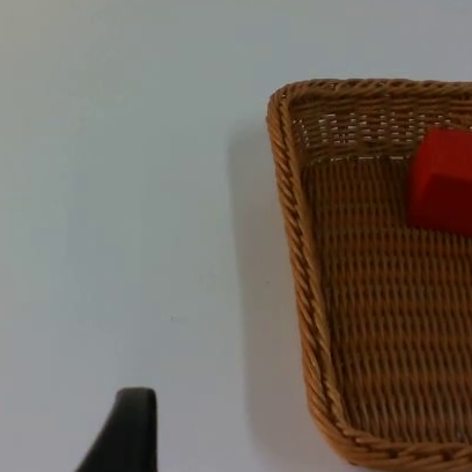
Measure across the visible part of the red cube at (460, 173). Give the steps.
True size ≈ 6.7 cm
Edge pixels: (451, 230), (468, 132)
Size in pixels = √((468 − 451)² + (230 − 132)²) = 99 px
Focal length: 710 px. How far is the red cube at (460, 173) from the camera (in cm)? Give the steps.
Depth = focal length × true size / size in pixels = 710 × 6.7 / 99 = 48.1 cm
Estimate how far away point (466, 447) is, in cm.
34.8
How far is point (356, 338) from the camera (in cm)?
44.5
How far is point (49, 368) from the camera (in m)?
0.447
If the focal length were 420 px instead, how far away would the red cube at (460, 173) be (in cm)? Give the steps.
Depth = focal length × true size / size in pixels = 420 × 6.7 / 99 = 28.4 cm
